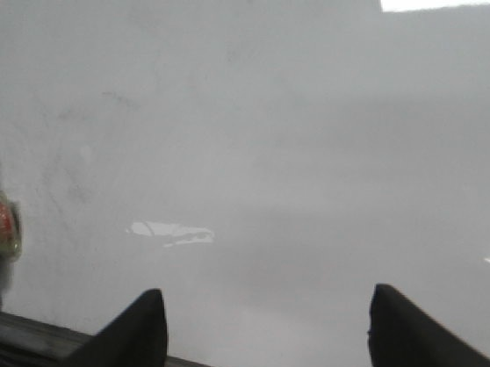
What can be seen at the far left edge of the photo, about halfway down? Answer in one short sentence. It is a small, blurry item with reddish colouring, partly cut off by the edge of the photo.
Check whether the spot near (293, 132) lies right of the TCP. Yes.
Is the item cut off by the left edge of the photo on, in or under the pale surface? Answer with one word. On
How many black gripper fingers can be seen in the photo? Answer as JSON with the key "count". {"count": 2}
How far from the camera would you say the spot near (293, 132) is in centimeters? It's 23 centimeters away.
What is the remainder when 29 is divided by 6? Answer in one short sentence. The remainder is 5.
